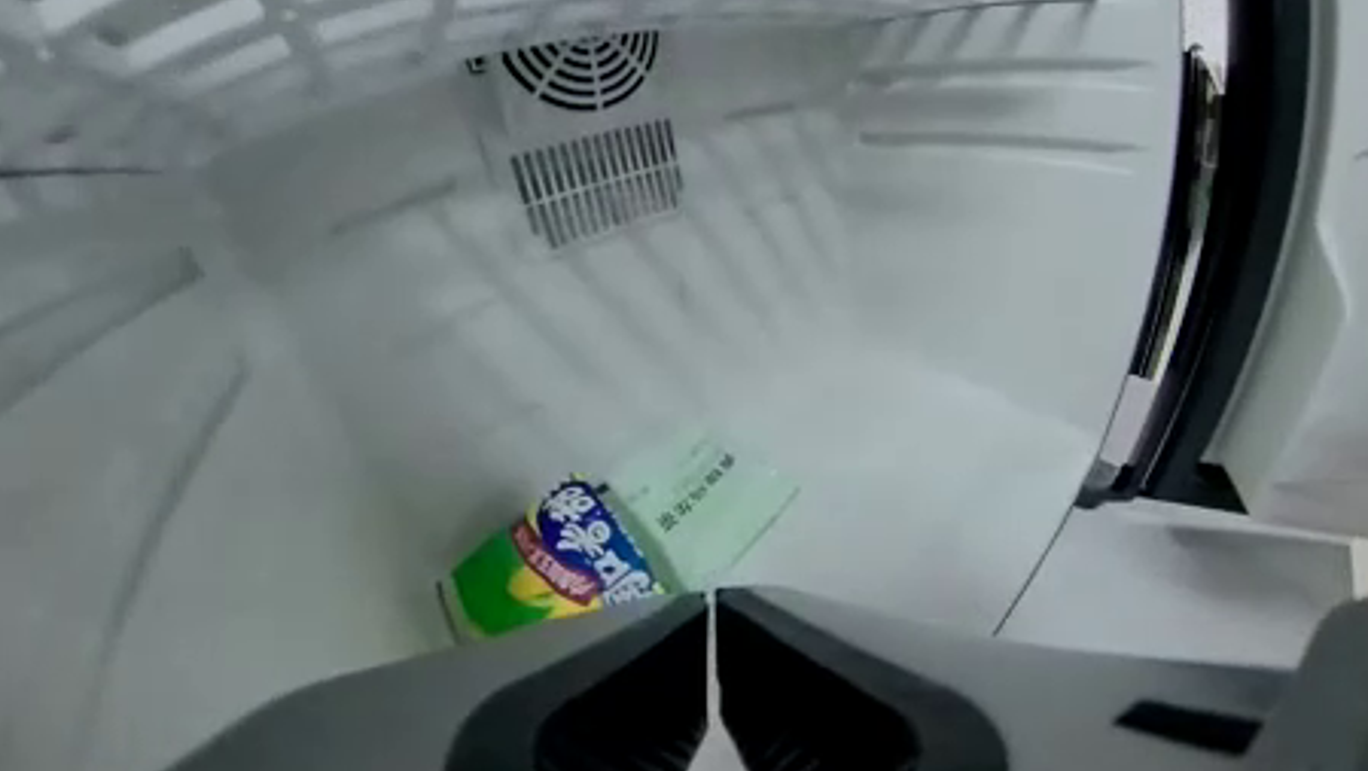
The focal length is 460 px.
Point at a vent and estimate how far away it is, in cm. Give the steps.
Location: (598, 181)
Edge pixels: (588, 134), (612, 228)
Size in pixels = √((612 - 588)² + (228 - 134)²) = 97 px
Actual size ≈ 4.3 cm
Distance from the camera = focal length · actual size / size in pixels = 460 · 4.3 / 97 = 20.4 cm
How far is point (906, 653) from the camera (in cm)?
7.1
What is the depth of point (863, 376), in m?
0.309
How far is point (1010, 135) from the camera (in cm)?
19.9
